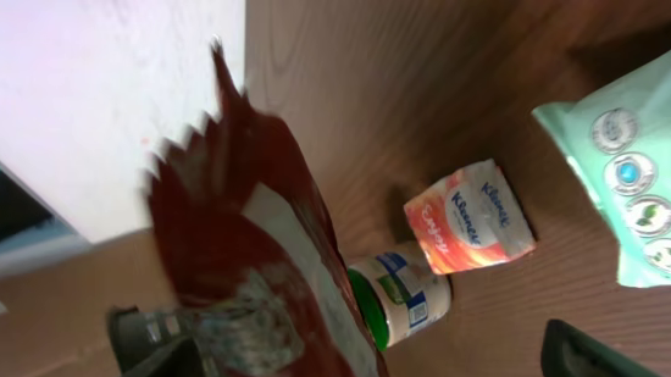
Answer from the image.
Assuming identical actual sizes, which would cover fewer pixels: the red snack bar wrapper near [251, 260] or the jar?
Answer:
The jar.
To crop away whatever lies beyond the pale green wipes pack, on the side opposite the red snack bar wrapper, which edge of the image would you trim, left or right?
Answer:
Right.
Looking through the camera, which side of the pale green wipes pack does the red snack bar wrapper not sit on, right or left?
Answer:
Right.
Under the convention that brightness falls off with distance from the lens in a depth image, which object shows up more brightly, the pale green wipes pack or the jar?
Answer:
The pale green wipes pack.
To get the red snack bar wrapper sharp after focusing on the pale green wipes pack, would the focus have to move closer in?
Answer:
Yes.
